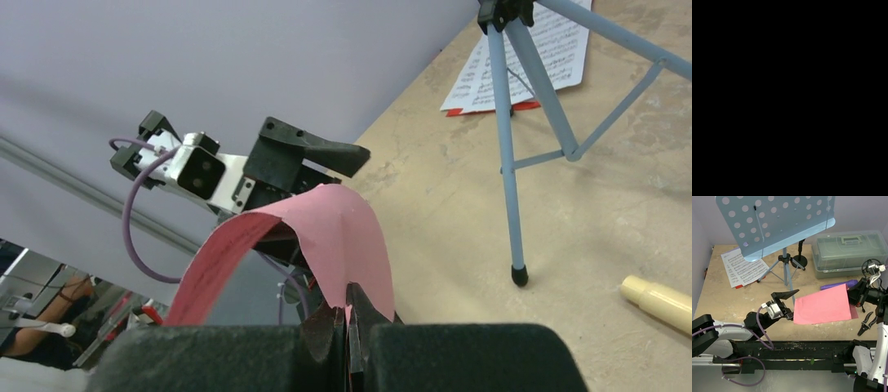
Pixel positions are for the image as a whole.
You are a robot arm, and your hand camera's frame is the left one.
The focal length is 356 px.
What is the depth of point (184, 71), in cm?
74.4
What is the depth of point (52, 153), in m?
0.72
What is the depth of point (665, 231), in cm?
38.2
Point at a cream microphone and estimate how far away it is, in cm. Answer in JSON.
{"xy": [657, 303], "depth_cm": 33.1}
